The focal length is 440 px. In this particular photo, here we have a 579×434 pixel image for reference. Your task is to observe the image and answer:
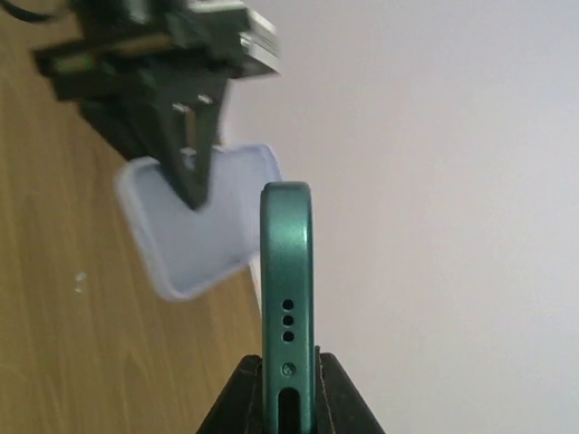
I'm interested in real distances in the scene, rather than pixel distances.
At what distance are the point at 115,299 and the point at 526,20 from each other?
49.9 centimetres

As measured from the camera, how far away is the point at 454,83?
0.497 metres

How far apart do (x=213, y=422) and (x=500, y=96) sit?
1.651ft

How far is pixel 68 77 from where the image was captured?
0.215m

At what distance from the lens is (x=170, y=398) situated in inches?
16.16

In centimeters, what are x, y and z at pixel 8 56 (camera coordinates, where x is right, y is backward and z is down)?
(-23.1, -35.6, -13.2)

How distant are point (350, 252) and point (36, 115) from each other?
37.2 centimetres

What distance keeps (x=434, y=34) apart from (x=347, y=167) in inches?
7.19

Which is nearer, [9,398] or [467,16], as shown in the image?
[9,398]

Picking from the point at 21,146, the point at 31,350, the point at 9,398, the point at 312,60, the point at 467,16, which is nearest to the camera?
the point at 9,398

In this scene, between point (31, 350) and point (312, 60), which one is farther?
point (312, 60)

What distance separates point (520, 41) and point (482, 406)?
403 mm

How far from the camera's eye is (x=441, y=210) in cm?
50.5

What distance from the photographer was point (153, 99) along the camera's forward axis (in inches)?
7.86

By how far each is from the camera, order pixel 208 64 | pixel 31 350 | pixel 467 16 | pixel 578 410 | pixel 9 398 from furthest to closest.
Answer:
pixel 467 16 > pixel 578 410 > pixel 31 350 > pixel 9 398 > pixel 208 64

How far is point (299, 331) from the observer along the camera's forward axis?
0.066 meters

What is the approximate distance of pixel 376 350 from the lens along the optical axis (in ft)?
1.779

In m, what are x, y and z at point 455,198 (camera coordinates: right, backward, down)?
(0.189, -0.498, -0.021)

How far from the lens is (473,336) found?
491 millimetres

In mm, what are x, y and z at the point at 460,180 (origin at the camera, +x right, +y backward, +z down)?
(193, -495, -42)

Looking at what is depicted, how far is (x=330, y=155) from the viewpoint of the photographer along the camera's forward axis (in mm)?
566

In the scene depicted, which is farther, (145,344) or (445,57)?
(445,57)
